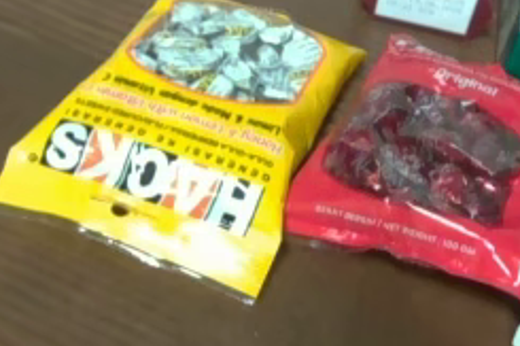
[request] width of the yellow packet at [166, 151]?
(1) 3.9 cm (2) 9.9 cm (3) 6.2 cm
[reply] 2
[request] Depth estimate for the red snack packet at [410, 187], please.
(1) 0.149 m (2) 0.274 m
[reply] 2
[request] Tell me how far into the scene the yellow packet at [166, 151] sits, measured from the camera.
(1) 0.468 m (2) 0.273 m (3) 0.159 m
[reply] 2
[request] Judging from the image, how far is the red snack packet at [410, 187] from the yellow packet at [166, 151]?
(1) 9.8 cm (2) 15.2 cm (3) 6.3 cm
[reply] 1
